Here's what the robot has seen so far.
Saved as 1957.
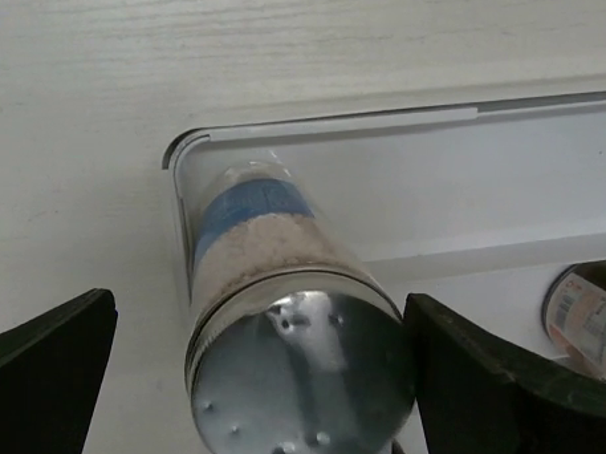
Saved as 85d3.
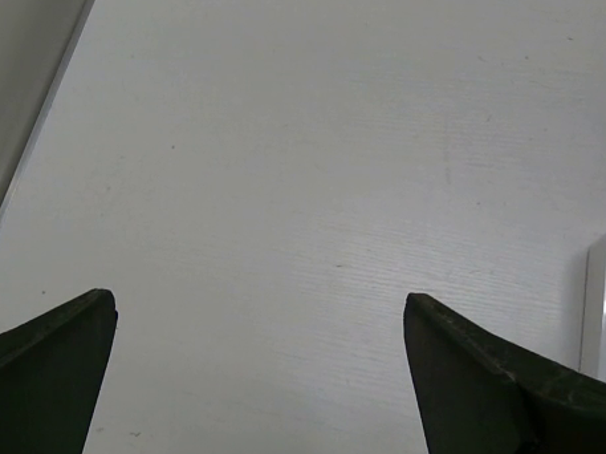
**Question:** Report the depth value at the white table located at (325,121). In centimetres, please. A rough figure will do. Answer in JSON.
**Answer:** {"answer_cm": 45}

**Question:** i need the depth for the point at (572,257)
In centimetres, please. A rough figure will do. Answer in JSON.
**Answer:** {"answer_cm": 38}

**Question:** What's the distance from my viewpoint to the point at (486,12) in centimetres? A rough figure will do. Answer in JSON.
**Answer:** {"answer_cm": 47}

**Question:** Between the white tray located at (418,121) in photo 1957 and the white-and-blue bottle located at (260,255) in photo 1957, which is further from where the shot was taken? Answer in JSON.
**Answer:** {"answer": "white tray"}

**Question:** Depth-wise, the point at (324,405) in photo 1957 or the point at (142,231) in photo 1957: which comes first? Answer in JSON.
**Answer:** {"answer": "point at (324,405) in photo 1957"}

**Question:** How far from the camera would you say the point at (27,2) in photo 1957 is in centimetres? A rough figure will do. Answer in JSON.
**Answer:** {"answer_cm": 23}

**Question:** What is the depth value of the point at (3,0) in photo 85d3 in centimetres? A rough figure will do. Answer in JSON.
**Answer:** {"answer_cm": 49}

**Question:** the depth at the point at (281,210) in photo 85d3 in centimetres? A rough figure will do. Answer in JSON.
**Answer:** {"answer_cm": 42}

